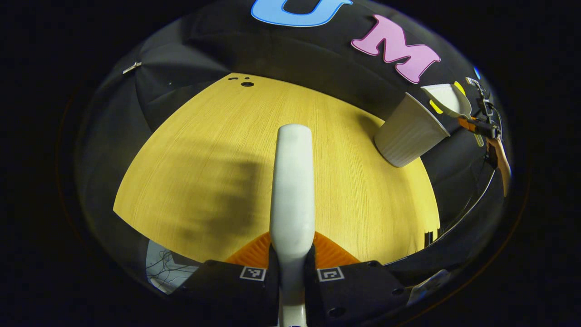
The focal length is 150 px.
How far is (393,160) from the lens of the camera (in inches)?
15.55

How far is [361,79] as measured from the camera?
45.6 cm

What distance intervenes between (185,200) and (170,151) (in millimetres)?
136

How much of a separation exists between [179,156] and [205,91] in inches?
12.60

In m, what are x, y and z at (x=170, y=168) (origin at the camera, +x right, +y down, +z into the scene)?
(-0.239, 0.007, 0.219)

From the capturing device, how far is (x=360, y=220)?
268mm

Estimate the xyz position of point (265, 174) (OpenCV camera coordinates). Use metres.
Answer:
(-0.047, 0.018, 0.276)

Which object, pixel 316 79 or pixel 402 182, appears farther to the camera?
pixel 316 79

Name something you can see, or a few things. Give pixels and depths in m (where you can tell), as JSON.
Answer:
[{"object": "yellow wood-grain desktop", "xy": [204, 150], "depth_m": 0.267}, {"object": "white plastic broom handle", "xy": [292, 181], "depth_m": 0.120}, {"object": "dustpan", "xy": [447, 100]}, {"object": "garbage bin", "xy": [408, 136], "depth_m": 0.312}]

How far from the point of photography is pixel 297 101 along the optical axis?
0.471 m

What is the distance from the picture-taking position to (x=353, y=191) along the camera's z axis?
30.8 centimetres

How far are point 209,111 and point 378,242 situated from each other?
578 mm

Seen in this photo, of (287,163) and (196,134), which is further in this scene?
(196,134)

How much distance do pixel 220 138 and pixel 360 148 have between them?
0.389m

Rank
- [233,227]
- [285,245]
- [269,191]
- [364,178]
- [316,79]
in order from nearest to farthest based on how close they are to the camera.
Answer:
1. [285,245]
2. [233,227]
3. [269,191]
4. [364,178]
5. [316,79]

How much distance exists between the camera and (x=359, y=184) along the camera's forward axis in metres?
0.325

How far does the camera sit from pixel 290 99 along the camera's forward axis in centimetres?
47.2

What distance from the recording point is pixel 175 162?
23.0 cm
